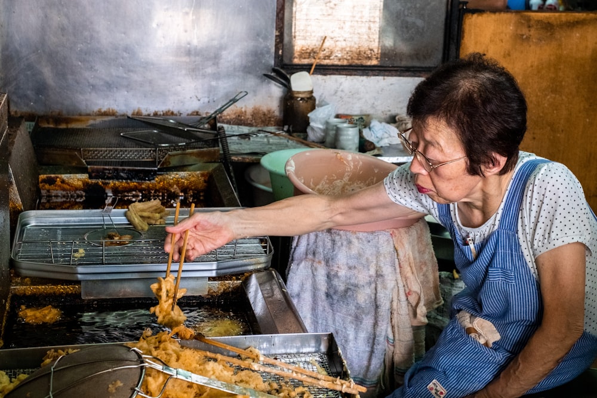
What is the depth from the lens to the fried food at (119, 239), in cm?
266.0
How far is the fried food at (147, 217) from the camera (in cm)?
287.3
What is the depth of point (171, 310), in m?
1.946
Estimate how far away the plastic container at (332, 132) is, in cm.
463.7
